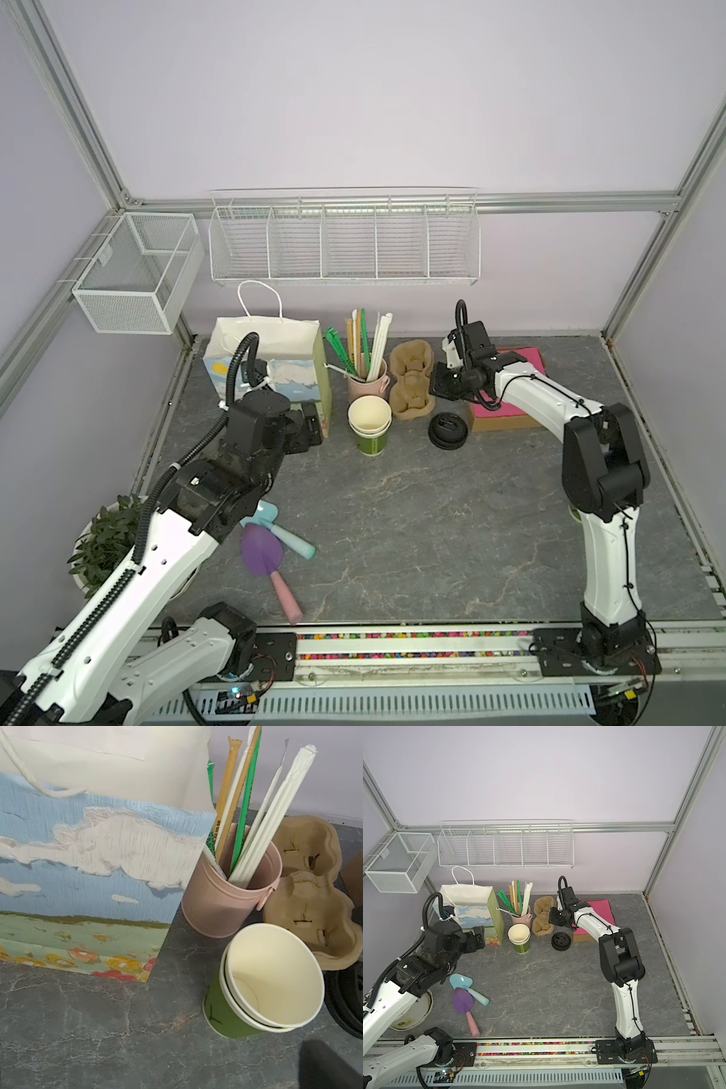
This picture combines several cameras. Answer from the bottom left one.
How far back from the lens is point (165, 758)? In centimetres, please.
26.2
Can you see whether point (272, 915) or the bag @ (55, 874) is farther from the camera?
point (272, 915)
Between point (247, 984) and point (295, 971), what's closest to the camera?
point (295, 971)
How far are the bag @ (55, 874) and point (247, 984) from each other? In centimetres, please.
26.4
